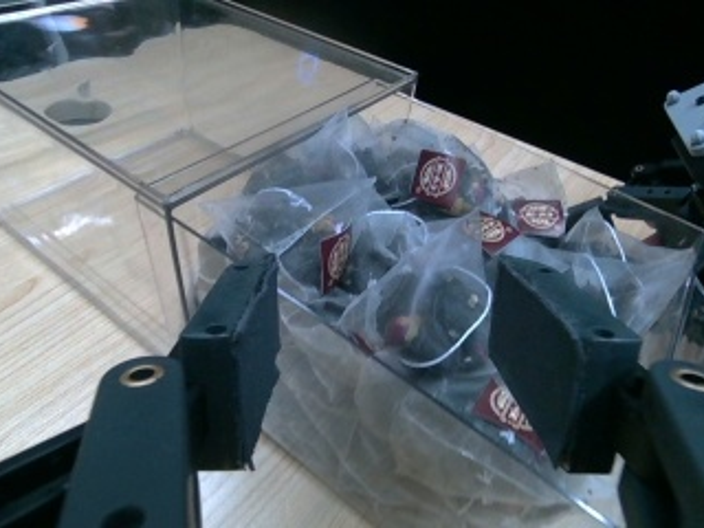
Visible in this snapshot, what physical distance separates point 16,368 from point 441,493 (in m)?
0.197

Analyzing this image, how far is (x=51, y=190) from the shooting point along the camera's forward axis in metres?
0.197

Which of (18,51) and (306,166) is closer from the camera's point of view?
(306,166)

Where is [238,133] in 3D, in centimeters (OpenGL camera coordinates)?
(-8.1, 9.3, -33.7)

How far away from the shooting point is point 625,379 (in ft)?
0.235

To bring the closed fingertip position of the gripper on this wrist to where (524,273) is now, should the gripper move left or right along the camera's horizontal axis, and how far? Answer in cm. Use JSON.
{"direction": "right", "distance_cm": 2.6}

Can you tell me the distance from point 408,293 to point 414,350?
0.70 inches

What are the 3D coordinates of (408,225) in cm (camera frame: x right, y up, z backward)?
(2.0, 1.4, -17.6)

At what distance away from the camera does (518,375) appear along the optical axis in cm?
9.1

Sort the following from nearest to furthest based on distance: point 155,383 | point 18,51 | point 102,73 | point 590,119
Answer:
point 155,383, point 18,51, point 102,73, point 590,119

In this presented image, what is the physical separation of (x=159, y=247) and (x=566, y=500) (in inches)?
5.56

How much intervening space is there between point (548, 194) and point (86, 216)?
197 mm

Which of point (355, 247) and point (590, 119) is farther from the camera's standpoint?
point (590, 119)

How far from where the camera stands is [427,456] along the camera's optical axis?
136 millimetres

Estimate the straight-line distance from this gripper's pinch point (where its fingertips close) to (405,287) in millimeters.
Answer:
36

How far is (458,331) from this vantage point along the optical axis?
146 millimetres

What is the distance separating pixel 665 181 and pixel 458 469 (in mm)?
257

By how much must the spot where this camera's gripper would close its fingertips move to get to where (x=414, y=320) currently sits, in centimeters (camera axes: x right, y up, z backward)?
(1.2, -0.9, -3.0)

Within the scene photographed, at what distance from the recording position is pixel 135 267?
0.611 ft

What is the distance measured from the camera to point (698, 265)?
23.1cm

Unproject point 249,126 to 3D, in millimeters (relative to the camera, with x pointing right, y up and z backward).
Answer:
(-70, 94, -325)

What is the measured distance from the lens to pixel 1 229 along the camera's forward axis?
0.911 feet

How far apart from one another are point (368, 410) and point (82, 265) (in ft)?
0.528

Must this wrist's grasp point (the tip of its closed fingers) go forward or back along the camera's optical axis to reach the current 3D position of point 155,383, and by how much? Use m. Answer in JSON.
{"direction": "back", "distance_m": 0.049}

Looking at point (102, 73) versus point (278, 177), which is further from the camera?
point (102, 73)

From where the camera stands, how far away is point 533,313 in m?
0.085

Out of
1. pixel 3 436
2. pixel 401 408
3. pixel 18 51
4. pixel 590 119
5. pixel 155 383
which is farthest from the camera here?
pixel 590 119
